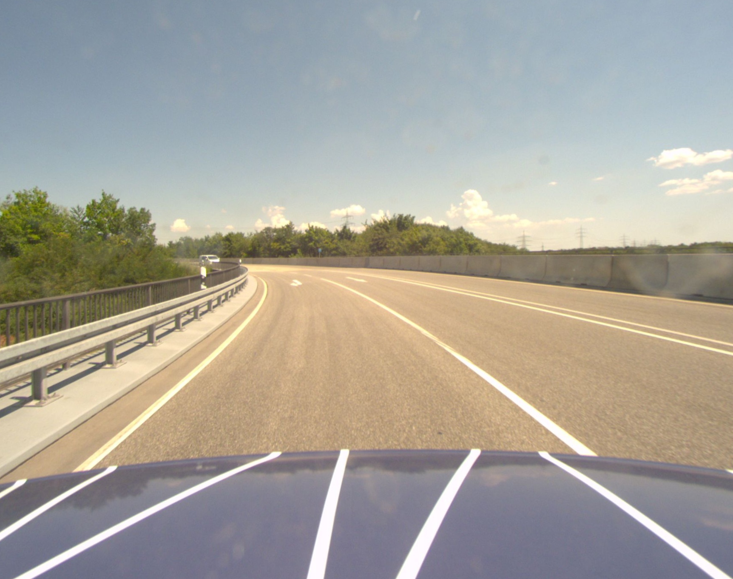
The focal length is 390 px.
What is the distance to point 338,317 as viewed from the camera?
10570 millimetres

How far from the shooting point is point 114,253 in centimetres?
4390

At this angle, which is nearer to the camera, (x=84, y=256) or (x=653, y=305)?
(x=653, y=305)

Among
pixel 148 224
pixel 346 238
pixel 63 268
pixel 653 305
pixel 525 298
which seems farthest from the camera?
pixel 346 238

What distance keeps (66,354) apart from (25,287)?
4827 centimetres

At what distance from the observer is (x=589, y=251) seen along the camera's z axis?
18.7 meters

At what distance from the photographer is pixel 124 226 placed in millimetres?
51595

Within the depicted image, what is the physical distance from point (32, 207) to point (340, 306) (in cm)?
5824

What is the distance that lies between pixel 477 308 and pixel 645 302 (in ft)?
15.2

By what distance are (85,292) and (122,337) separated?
1760 inches

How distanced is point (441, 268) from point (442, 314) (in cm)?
1718

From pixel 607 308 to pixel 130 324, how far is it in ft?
35.8

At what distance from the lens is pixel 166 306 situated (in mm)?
8349

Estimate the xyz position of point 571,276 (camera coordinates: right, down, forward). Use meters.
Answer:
(7.99, -0.55, 15.70)

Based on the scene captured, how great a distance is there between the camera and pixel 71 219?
57.3m

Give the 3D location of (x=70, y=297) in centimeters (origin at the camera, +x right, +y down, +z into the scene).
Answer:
(-3117, 83, 3917)

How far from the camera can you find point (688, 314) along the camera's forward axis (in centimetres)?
944

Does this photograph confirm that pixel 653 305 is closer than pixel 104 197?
Yes

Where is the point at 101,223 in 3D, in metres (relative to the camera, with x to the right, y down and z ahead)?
(-35.81, -8.83, 49.59)

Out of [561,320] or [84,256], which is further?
[84,256]

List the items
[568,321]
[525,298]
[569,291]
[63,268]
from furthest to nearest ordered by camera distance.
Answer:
1. [63,268]
2. [569,291]
3. [525,298]
4. [568,321]

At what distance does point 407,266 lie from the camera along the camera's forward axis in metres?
32.6

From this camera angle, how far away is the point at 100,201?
50.1 meters
